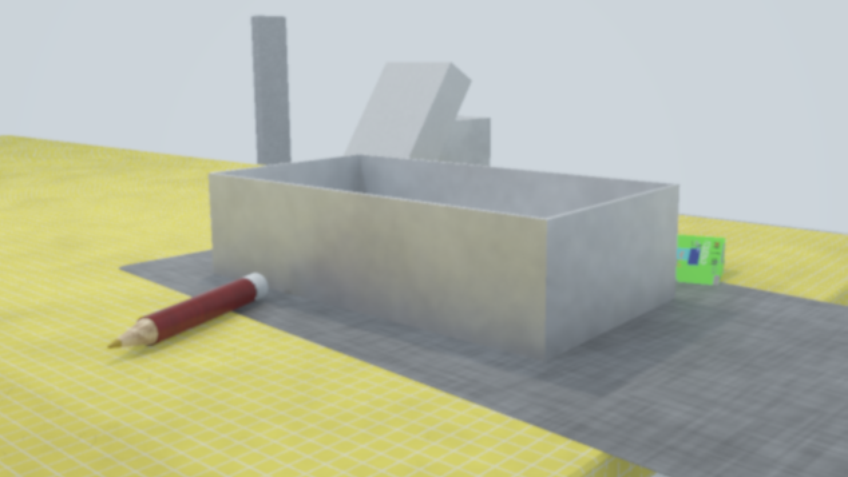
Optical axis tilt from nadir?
78 deg.

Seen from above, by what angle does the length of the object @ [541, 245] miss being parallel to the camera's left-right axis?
41 deg.

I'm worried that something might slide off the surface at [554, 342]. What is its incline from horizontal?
90 deg.

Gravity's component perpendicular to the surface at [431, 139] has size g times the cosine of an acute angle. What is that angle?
90 deg.

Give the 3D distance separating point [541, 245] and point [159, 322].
22.4cm.

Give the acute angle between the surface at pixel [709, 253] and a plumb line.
65 deg.

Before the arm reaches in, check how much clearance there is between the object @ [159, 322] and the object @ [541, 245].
1.9cm.

